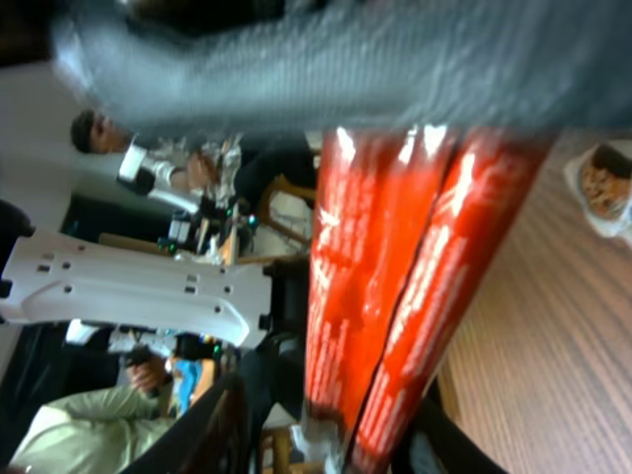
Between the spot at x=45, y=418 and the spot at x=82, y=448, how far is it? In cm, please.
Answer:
approx. 15.4 centimetres
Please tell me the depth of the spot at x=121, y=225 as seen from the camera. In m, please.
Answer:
approx. 3.867 metres
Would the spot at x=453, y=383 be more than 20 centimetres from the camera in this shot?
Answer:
yes
